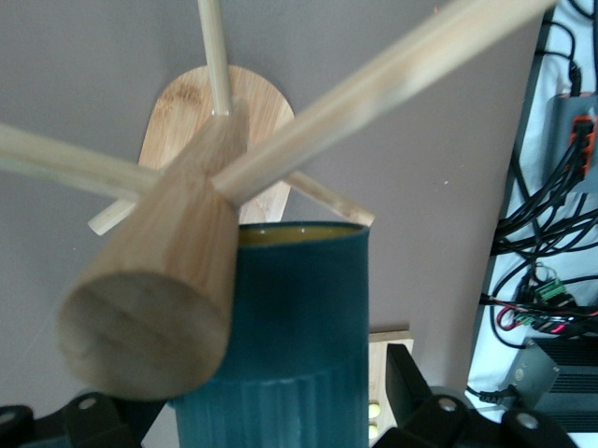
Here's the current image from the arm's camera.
Which one, up or down in the camera frame, makes the tool point straight at the cup near (299, 327)?
up

How far do I shift left or right to line up with the cup near (299, 327) (millimetres)?
right: 10

